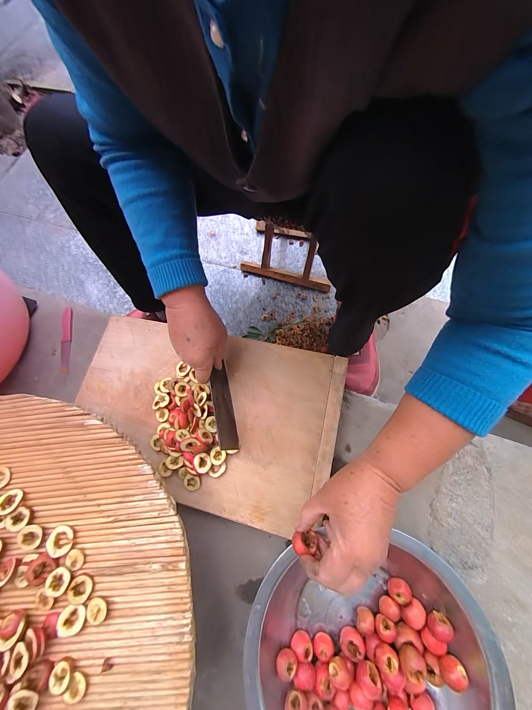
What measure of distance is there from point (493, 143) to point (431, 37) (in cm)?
6.5

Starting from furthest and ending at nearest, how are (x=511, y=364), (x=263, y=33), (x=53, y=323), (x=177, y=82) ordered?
(x=53, y=323) → (x=511, y=364) → (x=177, y=82) → (x=263, y=33)

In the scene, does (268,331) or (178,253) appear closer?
(178,253)

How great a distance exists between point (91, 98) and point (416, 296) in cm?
39.3

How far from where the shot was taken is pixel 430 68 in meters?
0.123

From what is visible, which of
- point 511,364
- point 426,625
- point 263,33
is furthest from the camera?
point 426,625

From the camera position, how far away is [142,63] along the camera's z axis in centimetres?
19.1

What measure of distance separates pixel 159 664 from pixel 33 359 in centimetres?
55.9

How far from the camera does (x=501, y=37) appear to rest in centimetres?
10.6

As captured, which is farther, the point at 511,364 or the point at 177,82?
the point at 511,364

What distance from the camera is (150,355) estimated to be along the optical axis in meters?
0.468

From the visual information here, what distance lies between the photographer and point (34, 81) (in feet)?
4.269

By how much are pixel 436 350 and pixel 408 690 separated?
1.341ft

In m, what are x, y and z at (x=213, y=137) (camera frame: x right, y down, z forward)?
(-0.053, -0.220, 0.253)

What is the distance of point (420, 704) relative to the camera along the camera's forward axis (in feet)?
0.973

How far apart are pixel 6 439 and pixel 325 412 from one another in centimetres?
45.0

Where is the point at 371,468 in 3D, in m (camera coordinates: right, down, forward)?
(0.111, 0.119, 0.262)

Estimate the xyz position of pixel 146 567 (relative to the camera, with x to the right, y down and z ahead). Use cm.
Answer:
(-13.3, 23.7, 27.9)

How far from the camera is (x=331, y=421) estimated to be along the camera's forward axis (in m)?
0.399

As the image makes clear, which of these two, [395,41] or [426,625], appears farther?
[426,625]

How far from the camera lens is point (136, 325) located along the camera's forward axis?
49.1cm

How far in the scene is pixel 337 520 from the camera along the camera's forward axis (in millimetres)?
251

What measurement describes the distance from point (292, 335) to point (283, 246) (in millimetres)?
314
